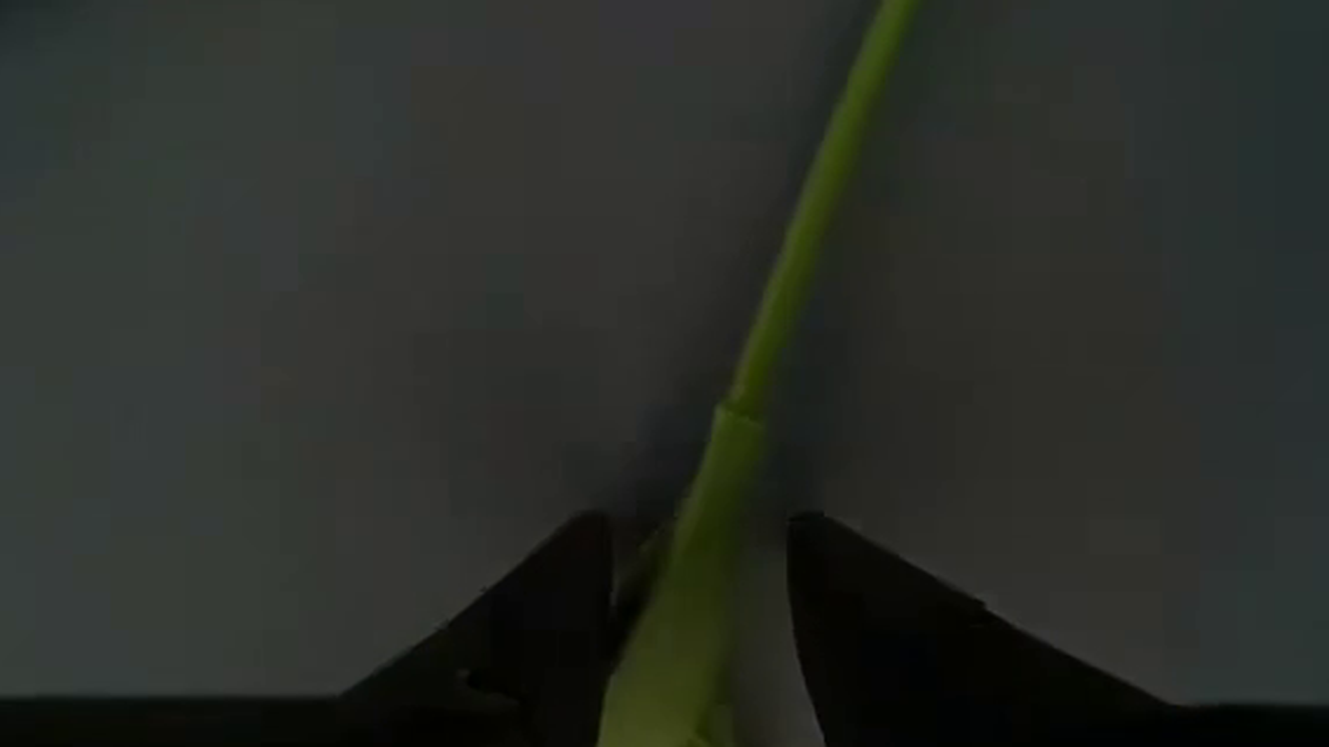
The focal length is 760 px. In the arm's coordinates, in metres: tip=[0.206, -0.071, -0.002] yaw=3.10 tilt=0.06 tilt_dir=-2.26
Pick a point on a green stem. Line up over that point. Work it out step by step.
Green stem: pixel (790, 271)
Going straight down, the gripper lands at: (706, 530)
Gap right in the picture ≈ 0.011 m
Gap up in the picture ≈ 0.039 m
Picture right, in the arm's axes = (cos(yaw), sin(yaw)) = (cos(3.10), sin(3.10)) = (-0.999, 0.042)
Picture up, in the arm's axes = (-sin(yaw), cos(yaw)) = (-0.042, -0.999)
Move = gap right × picture right + gap up × picture up = 0.011 × (-0.999, 0.042) + 0.039 × (-0.042, -0.999) = (-0.013, -0.038) m
Target = tip + move = (0.206, -0.071) + (-0.013, -0.038) = (0.193, -0.109) m
Length of the move = √((-0.013)² + (-0.038)²) = 0.040 m
Lined up before moving (within 0.02 m)? 0.040 ≥ 0.02, so no
